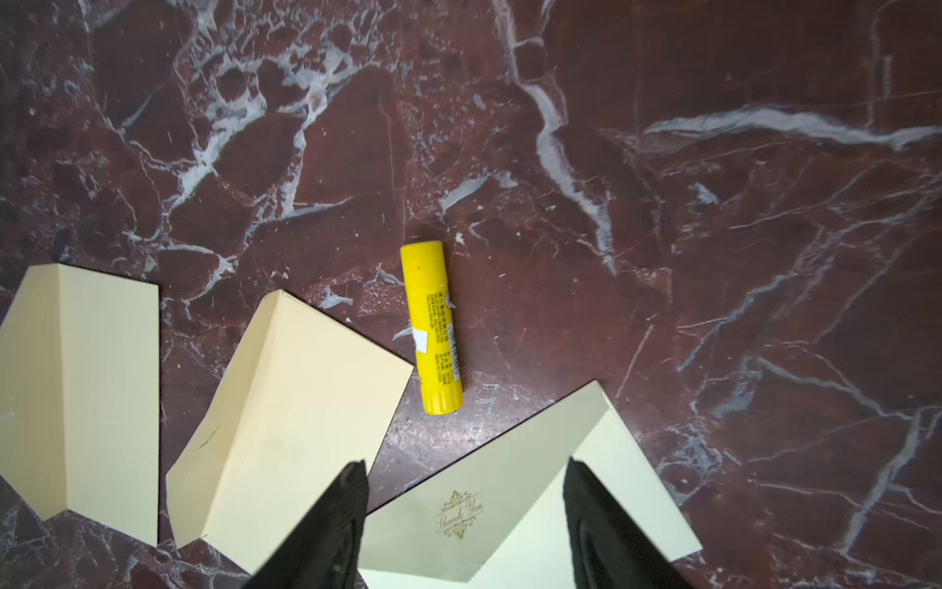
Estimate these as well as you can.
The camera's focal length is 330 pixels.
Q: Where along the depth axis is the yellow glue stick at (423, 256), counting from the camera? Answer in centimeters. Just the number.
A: 19.4
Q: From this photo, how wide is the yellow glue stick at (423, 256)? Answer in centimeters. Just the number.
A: 2.5
